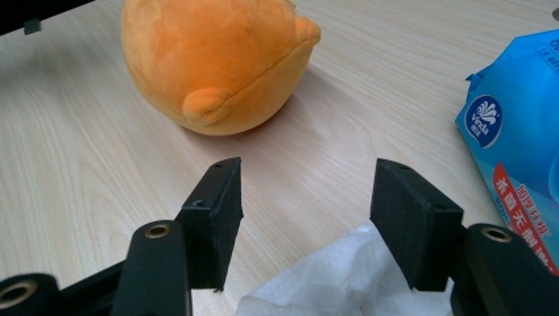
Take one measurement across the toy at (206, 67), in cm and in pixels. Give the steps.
Real span ≈ 11.9 cm
Edge pixels: (128, 67), (305, 67)
Span in pixels = 305 − 128 = 177 px
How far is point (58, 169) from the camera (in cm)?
23.5
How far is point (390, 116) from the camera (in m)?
0.23
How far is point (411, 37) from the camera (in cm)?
29.2
